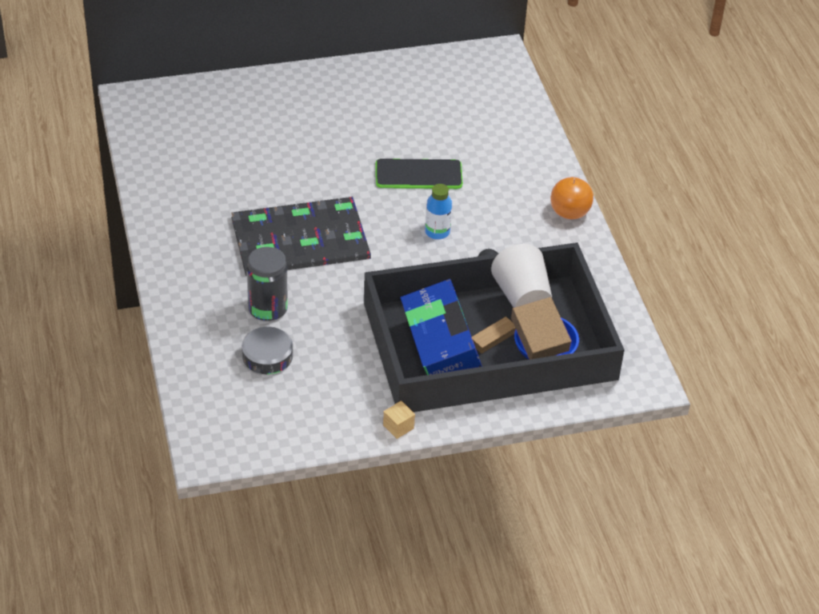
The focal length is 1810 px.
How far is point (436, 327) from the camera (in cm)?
299.2
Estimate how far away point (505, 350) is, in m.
3.062
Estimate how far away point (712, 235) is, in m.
4.198
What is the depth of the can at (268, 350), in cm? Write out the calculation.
Real span ≈ 8.4 cm
Edge pixels: (241, 350), (293, 350)
Apparent span = 293 - 241 = 52 px
Depth = focal length · real span / apparent span = 1810 · 8.4 / 52 = 292.4 cm
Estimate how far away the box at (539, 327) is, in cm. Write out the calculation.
Real span ≈ 9.7 cm
Edge pixels: (529, 303), (552, 355)
Apparent span = √((552 - 529)² + (355 - 303)²) = 57 px
Depth = focal length · real span / apparent span = 1810 · 9.7 / 57 = 308.0 cm
